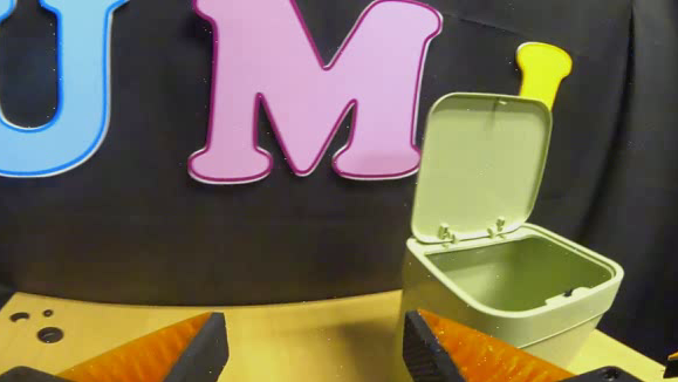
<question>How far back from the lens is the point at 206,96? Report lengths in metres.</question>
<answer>It's 0.452 m away.</answer>
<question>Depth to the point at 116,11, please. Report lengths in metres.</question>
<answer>Roughly 0.358 m from the viewpoint.</answer>
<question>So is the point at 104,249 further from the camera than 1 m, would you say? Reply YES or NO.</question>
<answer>NO</answer>
